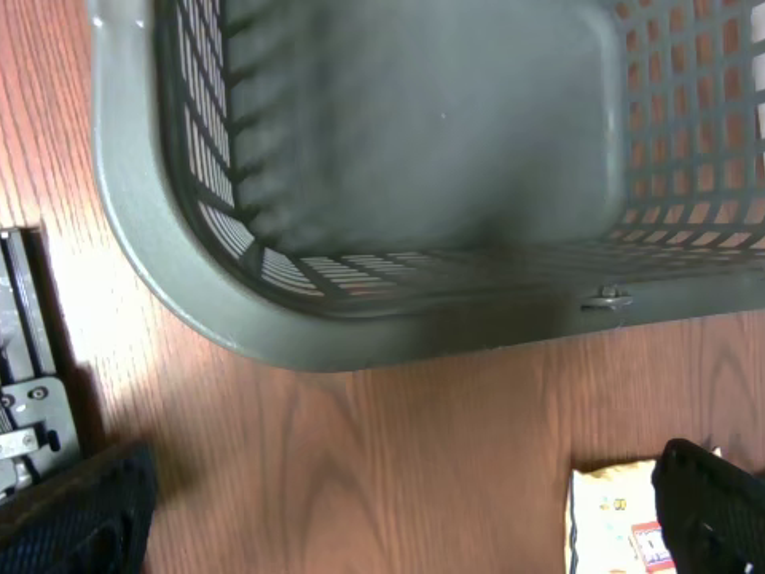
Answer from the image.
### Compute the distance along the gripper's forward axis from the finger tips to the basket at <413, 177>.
35.7cm.

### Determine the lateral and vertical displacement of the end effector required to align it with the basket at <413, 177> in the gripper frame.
1.1cm right; 3.5cm down.

